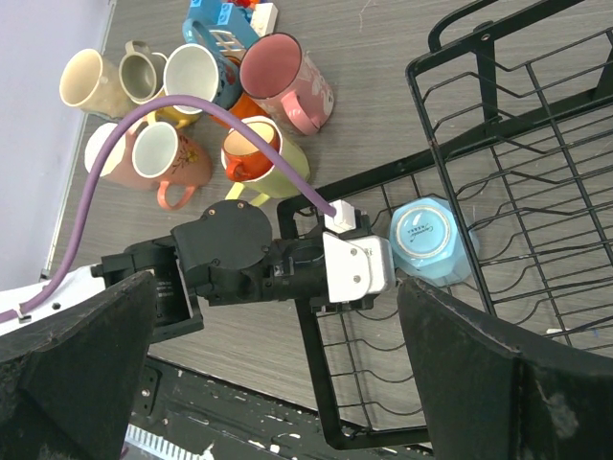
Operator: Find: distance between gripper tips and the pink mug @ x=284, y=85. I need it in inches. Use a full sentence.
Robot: From the end effector fingertips to the pink mug @ x=284, y=85 it is 15.1 in.
